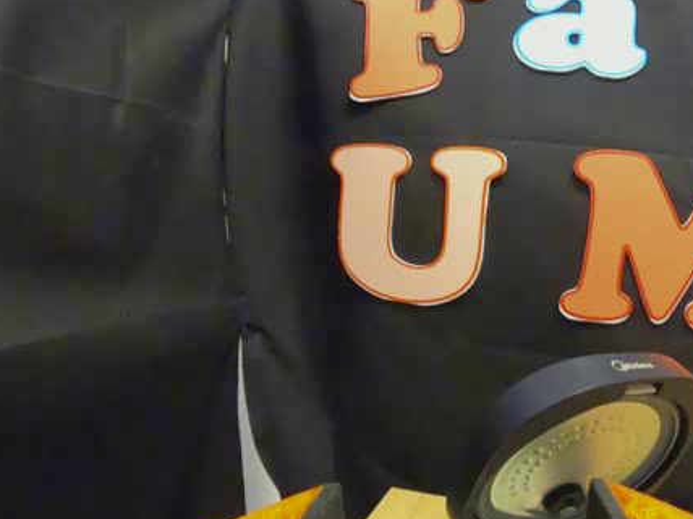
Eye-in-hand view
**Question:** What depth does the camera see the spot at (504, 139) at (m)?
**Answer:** I'd say 0.804 meters.

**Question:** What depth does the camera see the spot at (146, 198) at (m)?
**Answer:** I'd say 0.833 meters.

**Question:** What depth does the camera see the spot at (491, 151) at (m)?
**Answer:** I'd say 0.810 meters.

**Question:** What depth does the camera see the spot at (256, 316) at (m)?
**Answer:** I'd say 1.037 meters.

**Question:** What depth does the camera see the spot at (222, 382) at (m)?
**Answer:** I'd say 0.989 meters.

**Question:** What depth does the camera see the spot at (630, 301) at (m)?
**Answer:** I'd say 0.728 meters.

